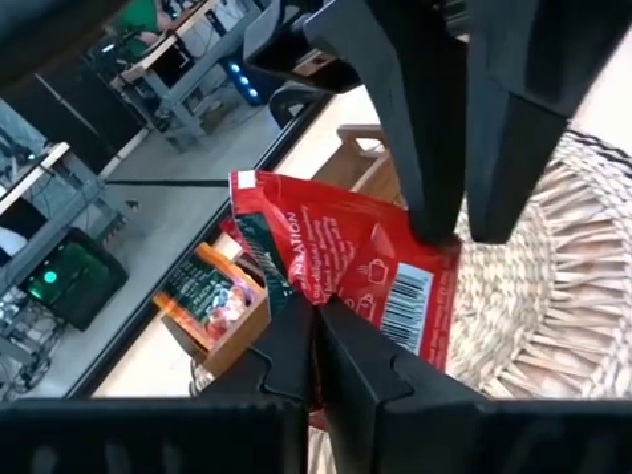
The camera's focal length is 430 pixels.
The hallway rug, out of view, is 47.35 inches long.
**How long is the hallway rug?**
47.35 inches

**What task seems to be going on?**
A gripper seems to be moving a packet to or from a wooden box on a table.

**Give me the range from the camera to point column 345, row 272. Roughly is fine.**
0.1 metres

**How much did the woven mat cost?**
Can't tell from the photo.

**Checking: how far is the spot at column 347, row 270 from my camera right now? Roughly is fine.**
0.1 metres

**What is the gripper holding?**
It is holding a red sachet with a barcode and white print.

**What's the range from the camera to point column 85, row 298? Roughly is fine.**
2.5 metres

**What depth does the camera see point column 132, row 163 at? Roughly is fine.**
4.4 metres

